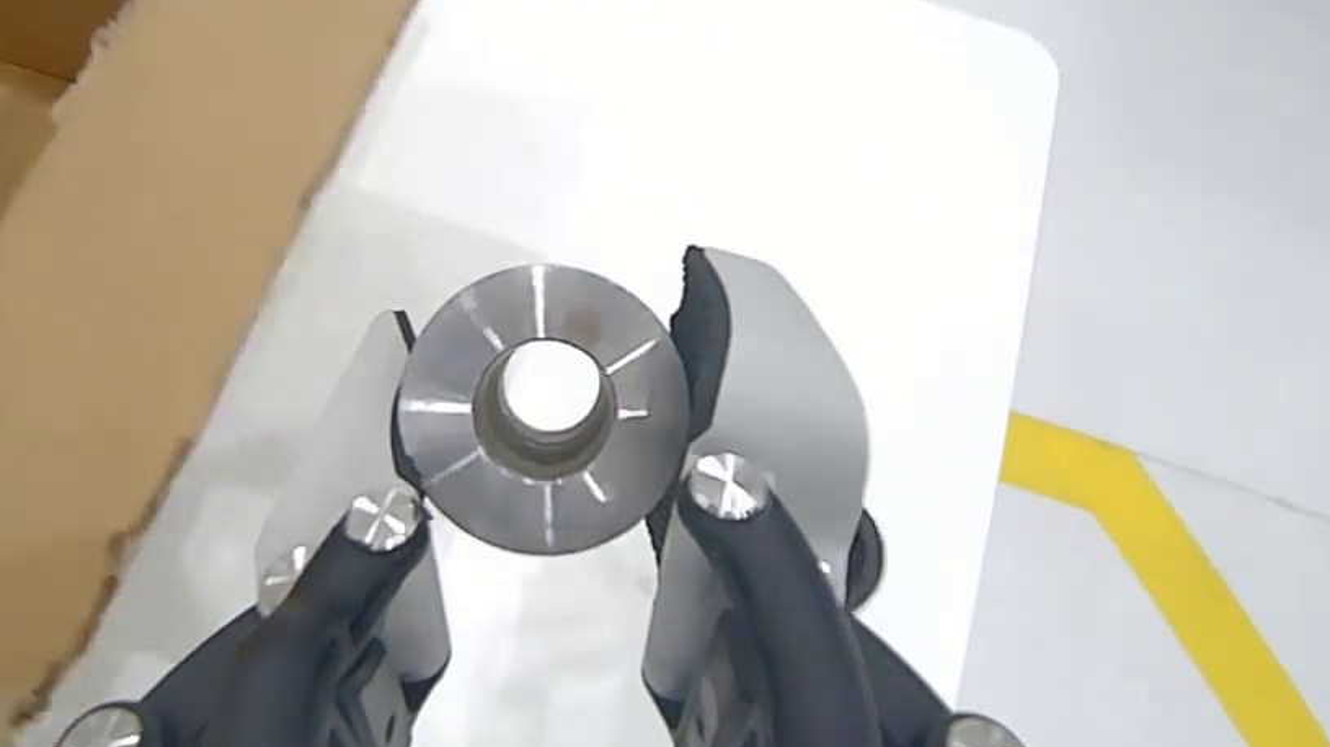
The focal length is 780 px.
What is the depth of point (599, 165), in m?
0.409
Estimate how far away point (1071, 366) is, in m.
1.004
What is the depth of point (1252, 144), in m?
1.143
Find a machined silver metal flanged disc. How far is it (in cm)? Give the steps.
Pixel: (545, 388)
Edge pixels: (484, 279), (606, 541)
Span in the image = √((606 - 484)² + (541 - 279)²) = 289 px
Actual span ≈ 3.7 cm
Depth = focal length × actual span / span in the image = 780 × 3.7 / 289 = 10.0 cm
